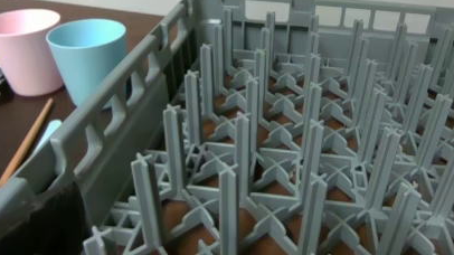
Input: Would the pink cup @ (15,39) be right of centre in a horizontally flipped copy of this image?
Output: yes
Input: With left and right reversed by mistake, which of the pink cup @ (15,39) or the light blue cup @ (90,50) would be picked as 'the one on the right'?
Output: the pink cup
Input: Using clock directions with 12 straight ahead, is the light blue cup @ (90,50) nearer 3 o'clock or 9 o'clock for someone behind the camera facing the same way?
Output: 9 o'clock
